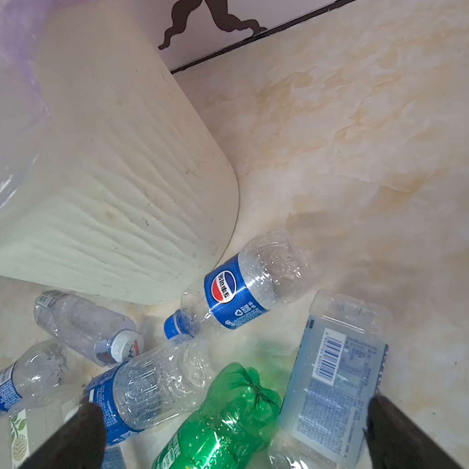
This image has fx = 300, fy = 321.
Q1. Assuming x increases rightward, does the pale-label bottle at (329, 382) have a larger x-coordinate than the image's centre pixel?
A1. Yes.

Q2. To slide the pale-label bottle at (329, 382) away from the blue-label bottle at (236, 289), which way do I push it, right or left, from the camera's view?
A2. Right.

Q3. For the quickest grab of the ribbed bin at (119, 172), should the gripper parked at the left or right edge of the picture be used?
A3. Left.

